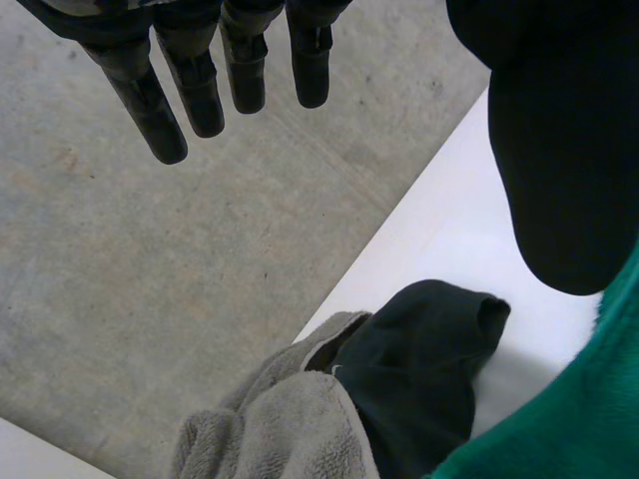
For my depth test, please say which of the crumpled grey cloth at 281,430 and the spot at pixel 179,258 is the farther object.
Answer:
The spot at pixel 179,258.
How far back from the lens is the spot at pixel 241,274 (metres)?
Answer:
About 0.59 m.
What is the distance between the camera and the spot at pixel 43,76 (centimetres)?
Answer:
About 51 cm.
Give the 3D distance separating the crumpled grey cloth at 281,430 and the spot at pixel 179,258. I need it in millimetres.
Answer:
About 363 mm.
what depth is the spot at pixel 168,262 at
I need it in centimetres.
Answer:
About 56 cm.
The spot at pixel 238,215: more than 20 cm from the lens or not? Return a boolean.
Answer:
True
